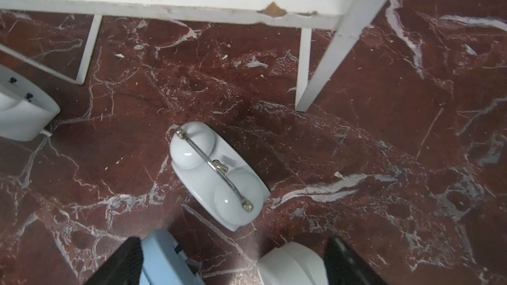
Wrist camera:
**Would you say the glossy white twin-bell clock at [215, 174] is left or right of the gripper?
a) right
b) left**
b

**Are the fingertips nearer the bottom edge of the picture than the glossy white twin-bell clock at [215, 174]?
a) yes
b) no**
a

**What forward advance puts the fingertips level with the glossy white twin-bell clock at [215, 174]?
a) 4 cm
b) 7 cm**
b

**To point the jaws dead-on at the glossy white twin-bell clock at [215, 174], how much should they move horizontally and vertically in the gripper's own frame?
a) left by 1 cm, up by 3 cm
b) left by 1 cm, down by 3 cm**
b

